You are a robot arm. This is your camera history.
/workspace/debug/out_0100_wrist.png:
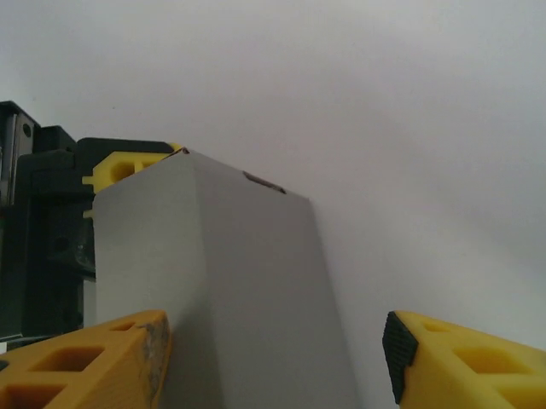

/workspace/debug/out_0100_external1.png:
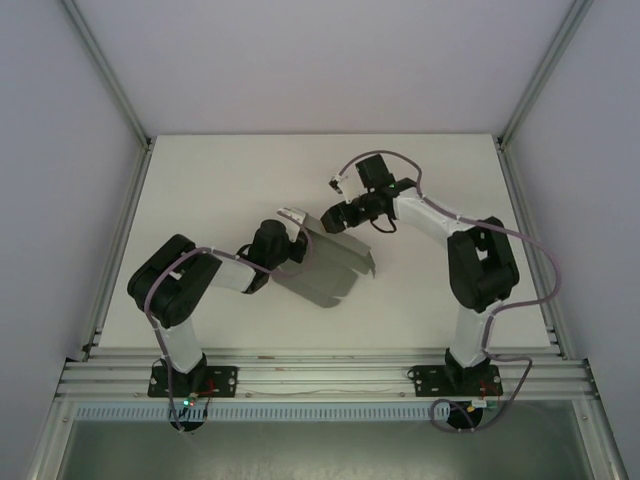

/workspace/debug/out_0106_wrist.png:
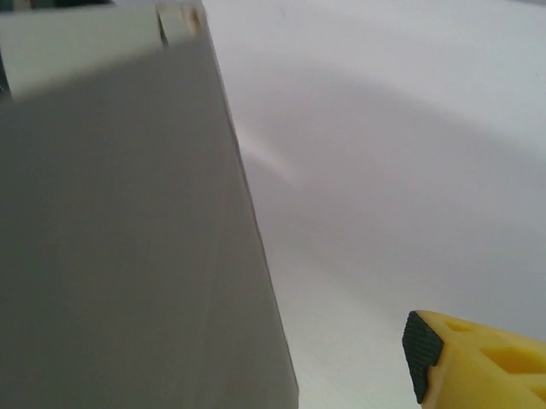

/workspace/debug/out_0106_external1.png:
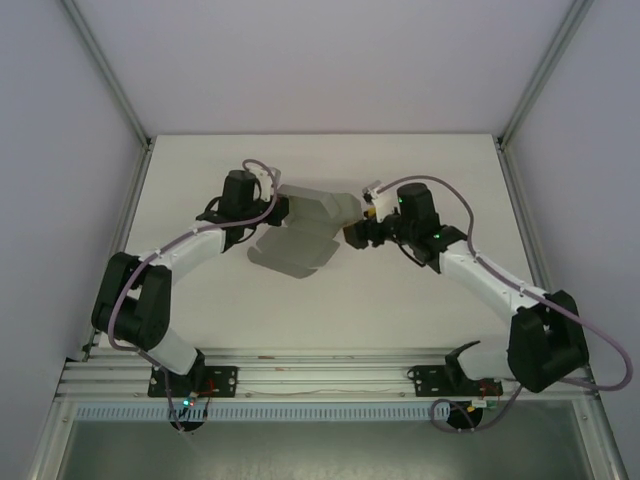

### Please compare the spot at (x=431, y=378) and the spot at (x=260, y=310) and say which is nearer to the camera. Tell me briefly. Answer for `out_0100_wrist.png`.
The nearer one is the spot at (x=431, y=378).

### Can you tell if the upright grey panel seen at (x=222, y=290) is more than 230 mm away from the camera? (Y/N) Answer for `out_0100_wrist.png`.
N

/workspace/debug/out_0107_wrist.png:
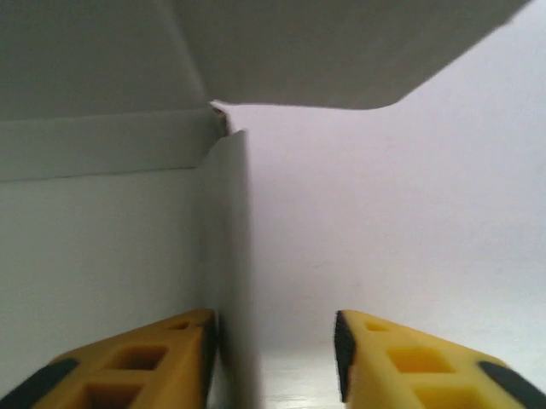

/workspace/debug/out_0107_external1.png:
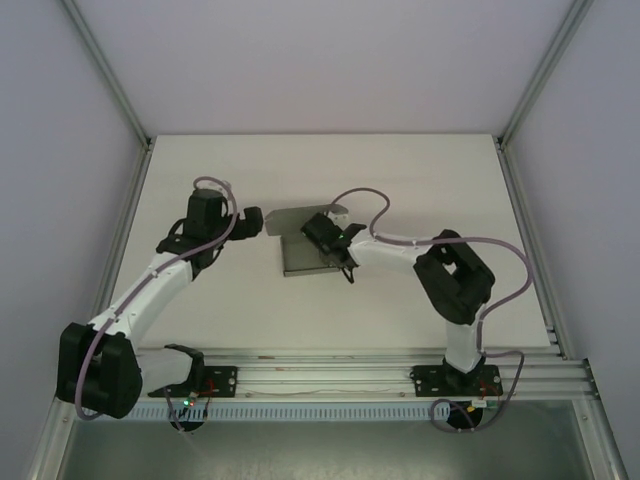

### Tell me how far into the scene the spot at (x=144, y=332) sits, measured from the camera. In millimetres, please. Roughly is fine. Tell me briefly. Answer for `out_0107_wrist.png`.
Somewhere near 77 mm.

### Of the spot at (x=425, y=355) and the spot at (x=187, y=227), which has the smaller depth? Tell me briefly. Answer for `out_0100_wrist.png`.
Closer: the spot at (x=425, y=355)

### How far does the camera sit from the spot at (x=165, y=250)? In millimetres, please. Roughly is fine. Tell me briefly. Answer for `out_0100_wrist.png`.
Somewhere near 110 mm.

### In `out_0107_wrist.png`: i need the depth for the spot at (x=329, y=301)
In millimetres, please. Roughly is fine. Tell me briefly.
Close to 125 mm.

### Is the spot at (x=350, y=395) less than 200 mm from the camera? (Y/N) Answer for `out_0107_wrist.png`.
Y

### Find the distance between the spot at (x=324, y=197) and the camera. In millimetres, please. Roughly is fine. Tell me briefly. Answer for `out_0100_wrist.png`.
About 199 mm from the camera.

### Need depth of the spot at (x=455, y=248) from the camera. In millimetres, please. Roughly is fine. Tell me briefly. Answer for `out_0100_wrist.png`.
I'd say 165 mm.

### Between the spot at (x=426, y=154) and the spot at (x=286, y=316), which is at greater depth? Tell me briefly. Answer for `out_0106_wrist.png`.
That would be the spot at (x=426, y=154).

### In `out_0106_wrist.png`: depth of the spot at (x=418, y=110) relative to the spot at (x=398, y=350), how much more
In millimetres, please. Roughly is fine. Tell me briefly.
106 mm, approximately.

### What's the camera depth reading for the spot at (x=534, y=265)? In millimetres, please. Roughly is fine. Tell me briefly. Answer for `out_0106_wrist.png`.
It's 241 mm away.

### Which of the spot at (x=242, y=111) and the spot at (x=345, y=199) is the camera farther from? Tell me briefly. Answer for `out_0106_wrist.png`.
The spot at (x=242, y=111) is the farther one.

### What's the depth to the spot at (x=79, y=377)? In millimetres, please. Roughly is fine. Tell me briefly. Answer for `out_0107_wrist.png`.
Roughly 60 mm.

